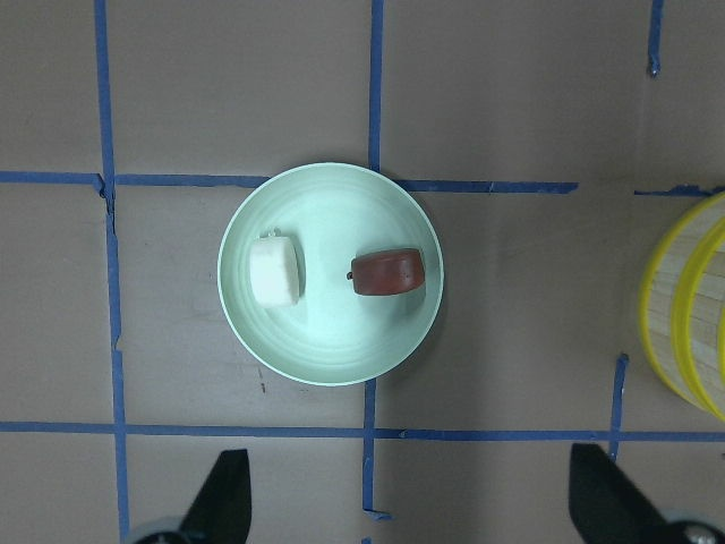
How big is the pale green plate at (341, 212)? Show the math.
Actual size ≈ 19.8 cm
Edge pixels: (218, 274), (443, 274)
Apparent size = 443 - 218 = 225 px
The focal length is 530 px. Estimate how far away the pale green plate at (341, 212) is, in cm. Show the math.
Depth = focal length · actual size / apparent size = 530 · 19.8 / 225 = 46.6 cm
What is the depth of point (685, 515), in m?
0.525
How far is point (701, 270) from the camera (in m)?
0.398
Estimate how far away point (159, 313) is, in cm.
49.3
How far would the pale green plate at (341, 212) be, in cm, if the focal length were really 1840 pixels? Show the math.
Depth = focal length · actual size / apparent size = 1840 · 19.8 / 225 = 161.9 cm
